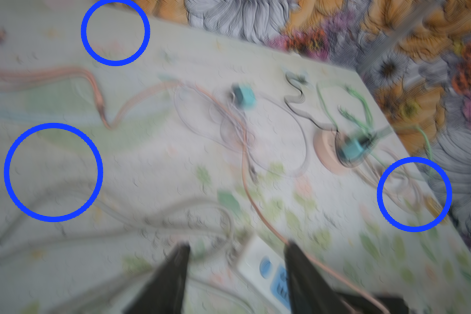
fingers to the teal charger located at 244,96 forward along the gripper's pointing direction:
0.326 meters.
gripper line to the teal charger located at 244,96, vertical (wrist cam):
Up 0.017 meters.
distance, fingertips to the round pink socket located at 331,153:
0.359 meters.
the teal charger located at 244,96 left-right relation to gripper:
Right.
